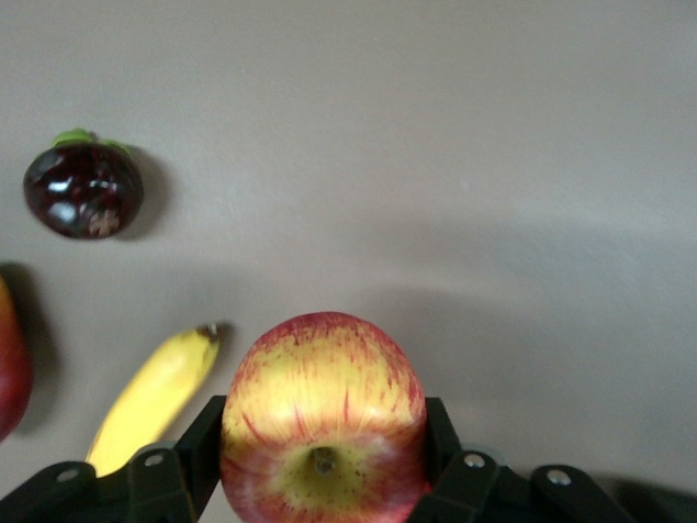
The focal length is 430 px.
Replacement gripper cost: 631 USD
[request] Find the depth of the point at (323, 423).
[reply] 4.6 in
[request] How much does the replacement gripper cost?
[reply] The replacement gripper costs 631 USD.
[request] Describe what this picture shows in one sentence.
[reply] Several pieces of fruit or toy fruit, including a yellow banana and a small dark purple one with a green top, are seen on a plain grey surface, with a red and yellow apple between black gripper fingers at the bottom.
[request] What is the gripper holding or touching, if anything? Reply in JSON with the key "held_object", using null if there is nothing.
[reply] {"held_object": "apple"}
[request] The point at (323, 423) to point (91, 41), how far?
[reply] 11.4 in
